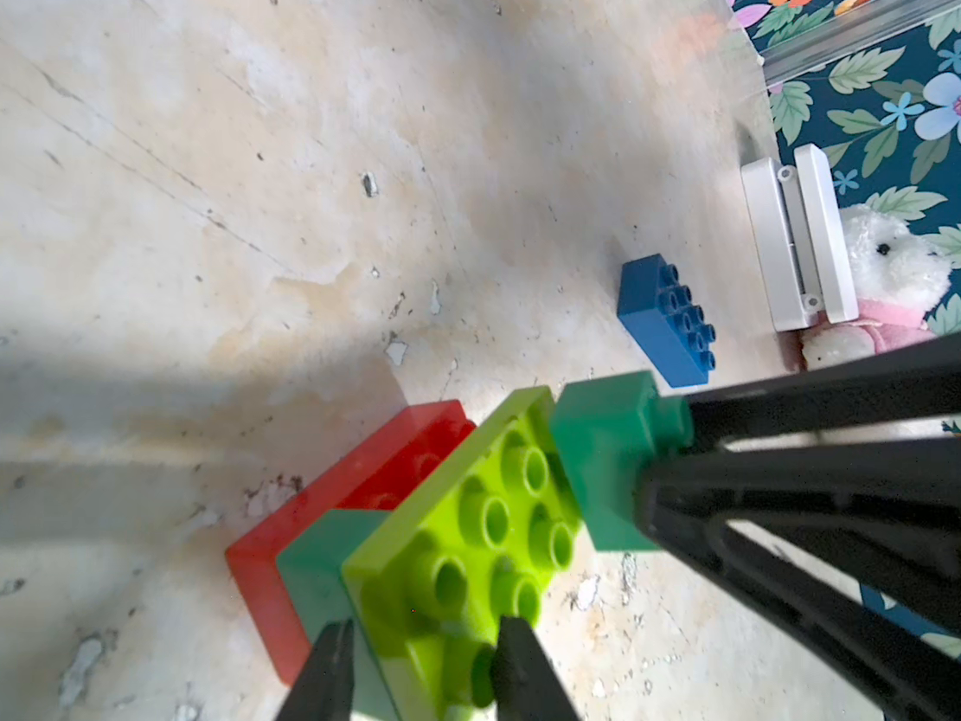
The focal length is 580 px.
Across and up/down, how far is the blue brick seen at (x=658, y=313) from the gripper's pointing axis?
10.2 cm to the right, 2.5 cm down
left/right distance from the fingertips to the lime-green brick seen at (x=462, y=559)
0.5 cm to the right
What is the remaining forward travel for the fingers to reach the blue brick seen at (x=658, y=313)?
16.7 cm
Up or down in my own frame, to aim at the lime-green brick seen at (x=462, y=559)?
up
